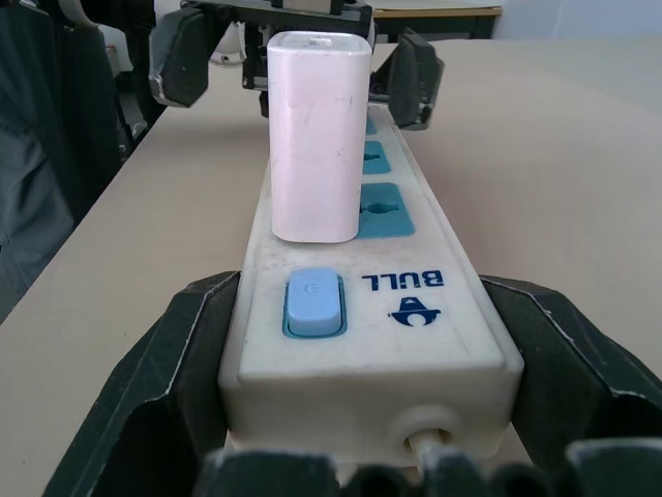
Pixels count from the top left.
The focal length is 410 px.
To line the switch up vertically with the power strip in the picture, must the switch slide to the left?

no

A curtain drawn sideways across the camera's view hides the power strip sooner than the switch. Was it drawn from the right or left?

right

